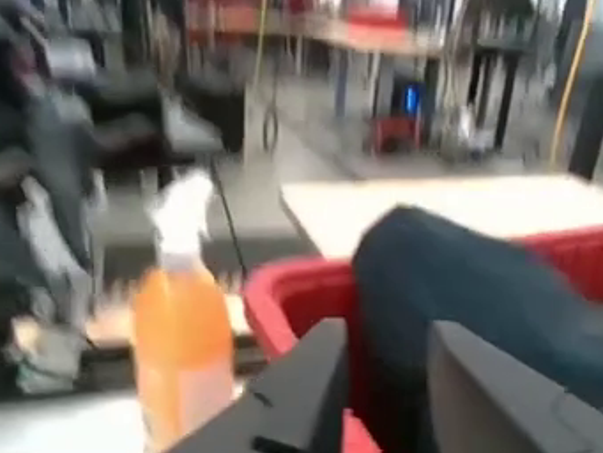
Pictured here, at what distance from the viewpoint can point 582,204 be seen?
3.756ft

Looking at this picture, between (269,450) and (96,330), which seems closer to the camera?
(269,450)

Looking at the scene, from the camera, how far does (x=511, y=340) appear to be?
370 millimetres

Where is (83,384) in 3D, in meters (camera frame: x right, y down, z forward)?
(-0.236, 0.173, 0.623)

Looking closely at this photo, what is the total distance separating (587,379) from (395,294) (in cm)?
14.0

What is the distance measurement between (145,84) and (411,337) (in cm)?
23.0

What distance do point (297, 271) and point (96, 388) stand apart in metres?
0.345

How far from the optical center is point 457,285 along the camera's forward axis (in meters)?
0.381

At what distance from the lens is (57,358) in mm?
618

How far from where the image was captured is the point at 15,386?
607 millimetres

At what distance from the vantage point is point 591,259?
50.1 centimetres

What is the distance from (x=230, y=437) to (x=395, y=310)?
1.085 ft

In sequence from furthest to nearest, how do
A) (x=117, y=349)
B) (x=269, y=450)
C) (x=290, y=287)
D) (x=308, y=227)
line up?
(x=308, y=227) → (x=117, y=349) → (x=290, y=287) → (x=269, y=450)

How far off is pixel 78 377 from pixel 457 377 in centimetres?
62.0

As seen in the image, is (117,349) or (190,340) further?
(117,349)

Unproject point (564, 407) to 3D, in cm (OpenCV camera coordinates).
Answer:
(3.2, 2.2, 6.6)

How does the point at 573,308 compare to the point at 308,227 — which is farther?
the point at 308,227

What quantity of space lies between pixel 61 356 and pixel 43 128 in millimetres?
389

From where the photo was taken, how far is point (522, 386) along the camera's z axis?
0.238 feet

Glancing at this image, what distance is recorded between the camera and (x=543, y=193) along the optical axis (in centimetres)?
120.8

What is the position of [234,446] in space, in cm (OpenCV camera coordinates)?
(-0.7, 2.3, 5.9)

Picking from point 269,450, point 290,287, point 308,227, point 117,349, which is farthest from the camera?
point 308,227

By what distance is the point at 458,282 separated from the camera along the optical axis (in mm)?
383
